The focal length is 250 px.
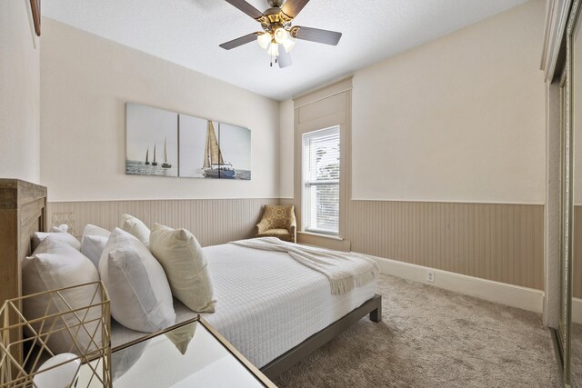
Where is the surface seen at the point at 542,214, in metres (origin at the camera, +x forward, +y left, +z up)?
(2.24, -2.26, -0.19)

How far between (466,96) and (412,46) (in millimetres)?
946

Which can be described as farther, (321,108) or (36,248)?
(321,108)

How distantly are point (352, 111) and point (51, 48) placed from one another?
357 centimetres

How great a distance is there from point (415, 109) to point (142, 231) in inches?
124

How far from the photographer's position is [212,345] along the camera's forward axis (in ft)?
3.16

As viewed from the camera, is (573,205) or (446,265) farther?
(446,265)

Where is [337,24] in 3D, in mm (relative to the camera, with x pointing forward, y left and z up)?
(2639, -494, 1795)

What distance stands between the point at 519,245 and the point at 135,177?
424 centimetres

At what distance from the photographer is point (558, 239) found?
76.2 inches

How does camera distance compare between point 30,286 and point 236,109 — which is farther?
point 236,109

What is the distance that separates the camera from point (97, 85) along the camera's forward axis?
285cm

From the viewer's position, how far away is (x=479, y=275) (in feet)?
8.38

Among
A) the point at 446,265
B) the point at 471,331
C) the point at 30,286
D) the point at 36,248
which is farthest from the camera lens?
the point at 446,265

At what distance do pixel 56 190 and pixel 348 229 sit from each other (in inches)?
141

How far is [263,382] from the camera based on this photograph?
0.77 metres

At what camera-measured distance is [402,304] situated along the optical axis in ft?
7.75

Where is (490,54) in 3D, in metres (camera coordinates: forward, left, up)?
(2.54, -2.02, 1.42)

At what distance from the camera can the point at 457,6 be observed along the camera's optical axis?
2406 millimetres

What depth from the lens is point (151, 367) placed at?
87 centimetres

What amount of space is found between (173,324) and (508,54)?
3531 millimetres

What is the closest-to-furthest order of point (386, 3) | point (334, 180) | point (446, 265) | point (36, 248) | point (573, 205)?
1. point (36, 248)
2. point (573, 205)
3. point (386, 3)
4. point (446, 265)
5. point (334, 180)

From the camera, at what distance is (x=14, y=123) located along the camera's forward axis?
4.08 feet
